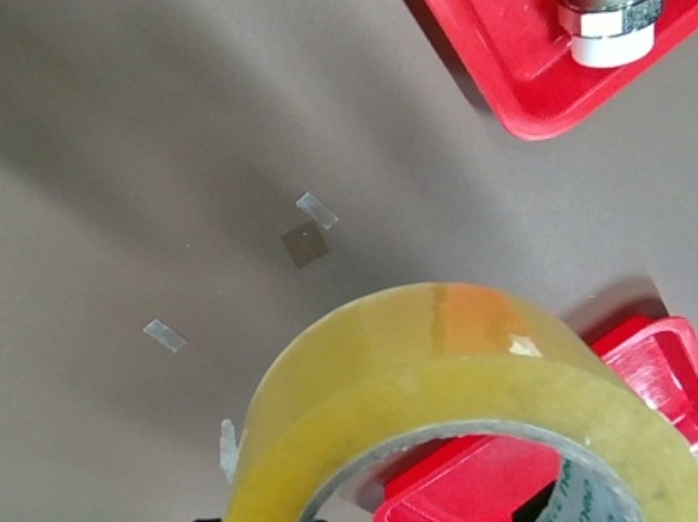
Of pixel (306, 480) and pixel (681, 161), which lies nearer to the camera? Reply in plain English. -> Between pixel (681, 161) and pixel (306, 480), the nearer to the camera turns out to be pixel (306, 480).
Where along the depth axis is pixel (467, 117), counting from the camera, in millimetres? Reply in plain English. -> From the viewpoint of this photo, pixel (467, 117) is 410 millimetres away.
What's the range from the camera to pixel (7, 490), in millimetres? Reply in plain English. -> The range from the camera to pixel (7, 490) is 473 millimetres.
